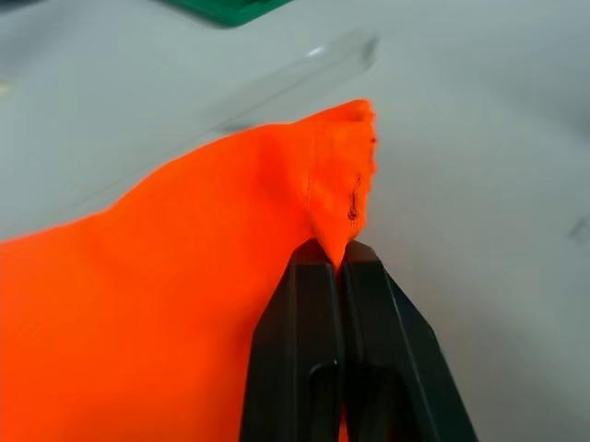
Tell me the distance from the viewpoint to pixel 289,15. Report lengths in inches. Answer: 14.2 inches
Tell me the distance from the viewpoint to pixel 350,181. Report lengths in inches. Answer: 3.7 inches
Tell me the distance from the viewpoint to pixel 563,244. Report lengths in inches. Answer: 6.8 inches
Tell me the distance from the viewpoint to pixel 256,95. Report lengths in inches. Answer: 11.0 inches
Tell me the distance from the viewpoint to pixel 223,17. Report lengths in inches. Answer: 14.3 inches
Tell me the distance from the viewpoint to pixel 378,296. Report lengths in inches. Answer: 2.6 inches
